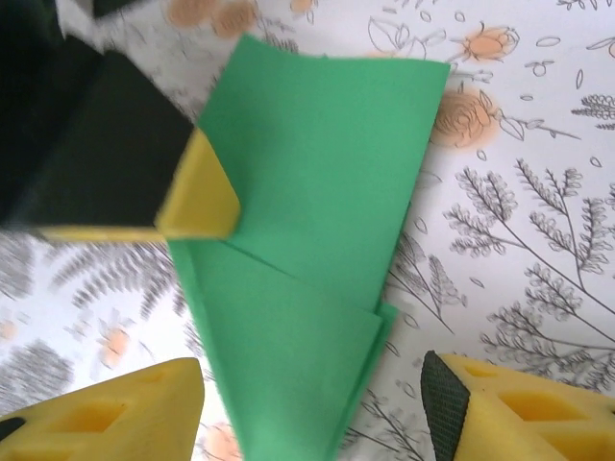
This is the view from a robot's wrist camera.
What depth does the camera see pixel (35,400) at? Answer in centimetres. 18.2 cm.
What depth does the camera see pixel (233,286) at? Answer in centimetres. 15.0 cm.
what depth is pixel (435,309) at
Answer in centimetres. 13.5 cm.
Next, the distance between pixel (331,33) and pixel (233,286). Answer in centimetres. 13.8 cm.
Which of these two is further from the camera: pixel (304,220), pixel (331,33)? Pixel (331,33).
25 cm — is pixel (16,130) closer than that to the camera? Yes.
